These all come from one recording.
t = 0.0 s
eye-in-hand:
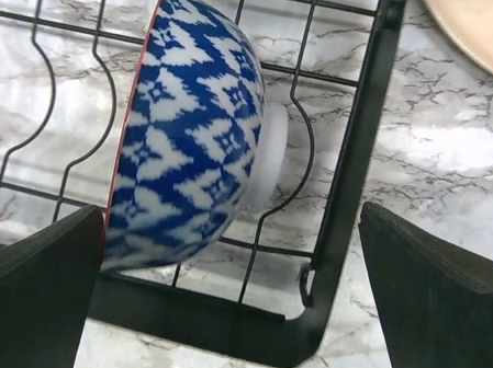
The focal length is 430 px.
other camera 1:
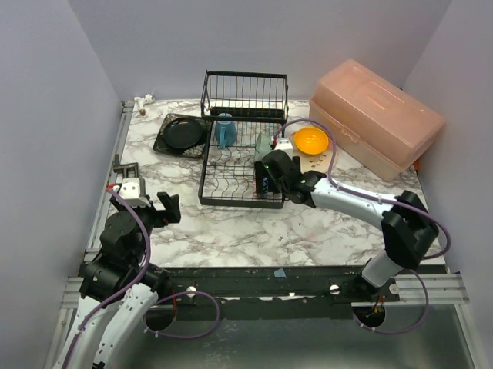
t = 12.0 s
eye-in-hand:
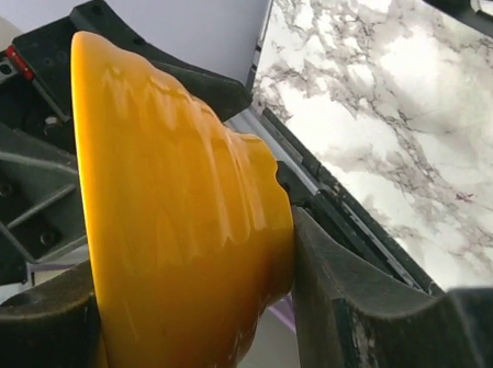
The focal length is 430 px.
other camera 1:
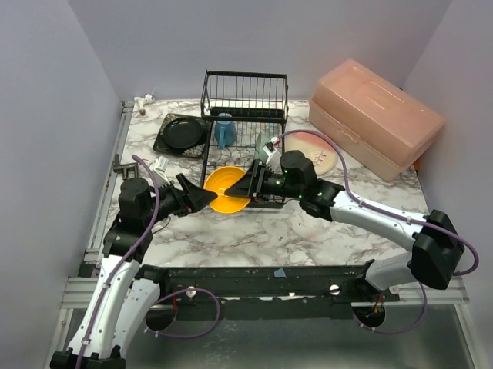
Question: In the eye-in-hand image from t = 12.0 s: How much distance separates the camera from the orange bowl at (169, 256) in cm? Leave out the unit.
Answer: 8.8

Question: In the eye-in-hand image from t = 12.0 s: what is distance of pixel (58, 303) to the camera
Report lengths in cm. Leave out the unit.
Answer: 7.2

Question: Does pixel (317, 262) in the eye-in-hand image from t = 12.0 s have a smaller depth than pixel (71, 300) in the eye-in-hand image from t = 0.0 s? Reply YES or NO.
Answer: YES

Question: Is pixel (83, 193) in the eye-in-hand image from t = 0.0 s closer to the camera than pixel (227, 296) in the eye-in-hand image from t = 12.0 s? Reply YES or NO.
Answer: NO

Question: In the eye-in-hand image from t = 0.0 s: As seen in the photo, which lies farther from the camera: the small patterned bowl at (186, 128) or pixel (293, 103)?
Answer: pixel (293, 103)

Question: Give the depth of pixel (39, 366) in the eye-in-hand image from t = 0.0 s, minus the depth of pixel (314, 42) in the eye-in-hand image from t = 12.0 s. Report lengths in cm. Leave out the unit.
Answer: -37.6

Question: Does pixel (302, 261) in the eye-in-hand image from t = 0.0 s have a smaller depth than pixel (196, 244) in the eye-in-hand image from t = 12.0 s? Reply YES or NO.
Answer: NO

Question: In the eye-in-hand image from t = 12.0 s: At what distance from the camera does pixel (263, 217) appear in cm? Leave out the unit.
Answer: 12.3

